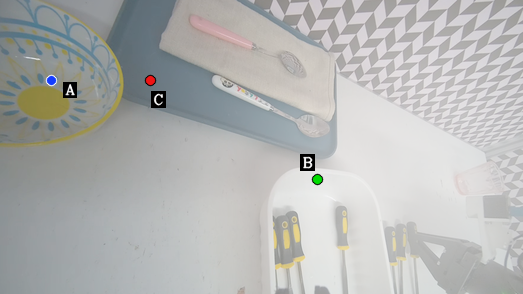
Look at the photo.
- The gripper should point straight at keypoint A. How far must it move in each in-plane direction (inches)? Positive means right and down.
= [-9.6, -3.1]
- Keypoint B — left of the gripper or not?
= no
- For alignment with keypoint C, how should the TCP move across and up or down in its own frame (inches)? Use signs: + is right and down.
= [-6.9, -3.0]
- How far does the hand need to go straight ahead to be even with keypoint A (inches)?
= 6.5
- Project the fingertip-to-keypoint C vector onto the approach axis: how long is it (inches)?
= 8.5
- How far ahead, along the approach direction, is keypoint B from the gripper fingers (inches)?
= 7.8
